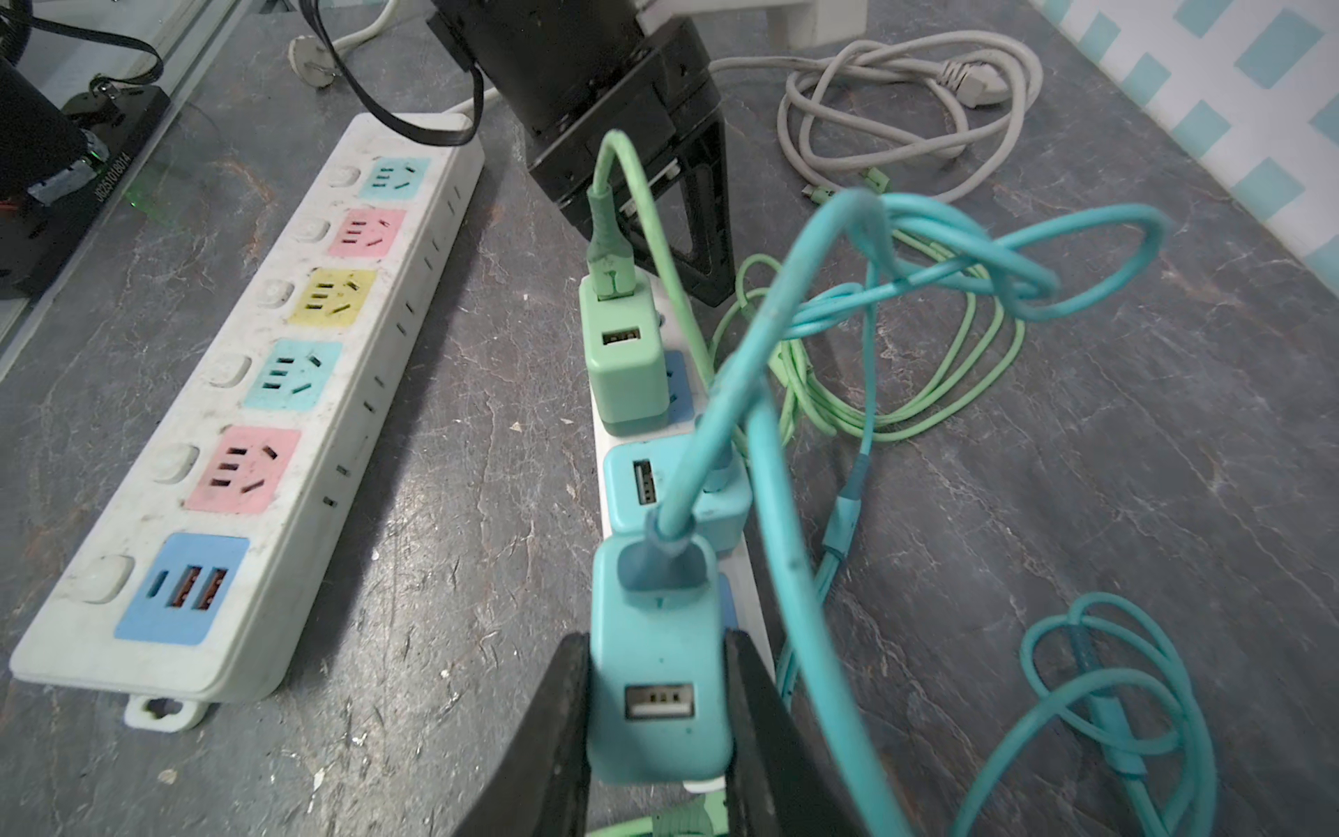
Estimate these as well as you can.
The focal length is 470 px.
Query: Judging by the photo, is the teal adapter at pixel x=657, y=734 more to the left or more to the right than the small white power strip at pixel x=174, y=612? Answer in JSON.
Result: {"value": "right"}
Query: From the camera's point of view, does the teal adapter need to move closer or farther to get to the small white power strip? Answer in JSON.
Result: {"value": "farther"}
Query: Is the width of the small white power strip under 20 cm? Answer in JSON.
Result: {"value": true}
